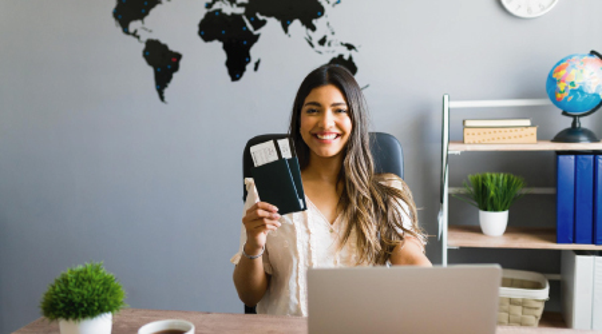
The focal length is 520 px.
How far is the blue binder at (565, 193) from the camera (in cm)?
193.9
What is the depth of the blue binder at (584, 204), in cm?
192.4
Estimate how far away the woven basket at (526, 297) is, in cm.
199.9
